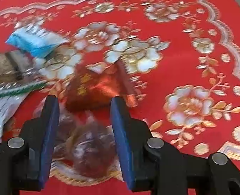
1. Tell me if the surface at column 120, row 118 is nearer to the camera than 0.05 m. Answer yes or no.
no
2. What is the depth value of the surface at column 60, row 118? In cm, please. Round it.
16 cm
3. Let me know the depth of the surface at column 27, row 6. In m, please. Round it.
0.32 m
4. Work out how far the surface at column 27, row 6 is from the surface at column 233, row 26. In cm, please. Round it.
33 cm
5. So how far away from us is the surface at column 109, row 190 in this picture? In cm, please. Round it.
17 cm
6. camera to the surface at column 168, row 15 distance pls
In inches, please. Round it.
11 in
